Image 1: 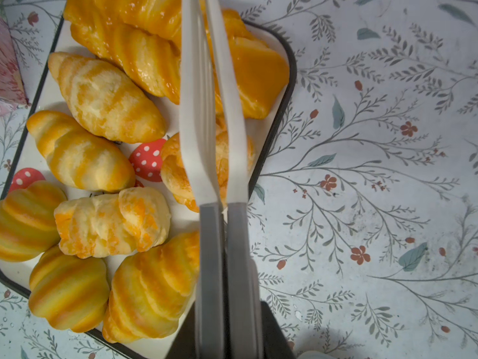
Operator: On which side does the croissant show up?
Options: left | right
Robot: left
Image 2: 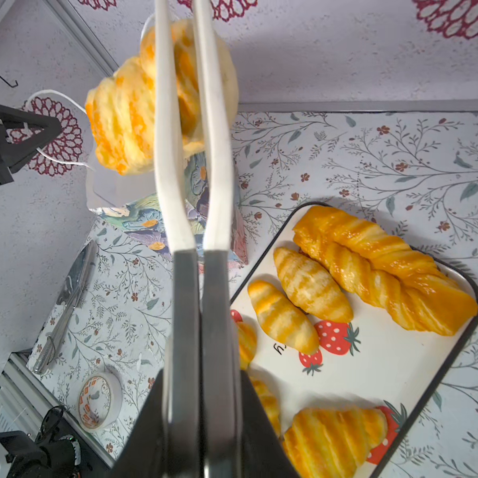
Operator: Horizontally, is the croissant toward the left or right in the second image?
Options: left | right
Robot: right
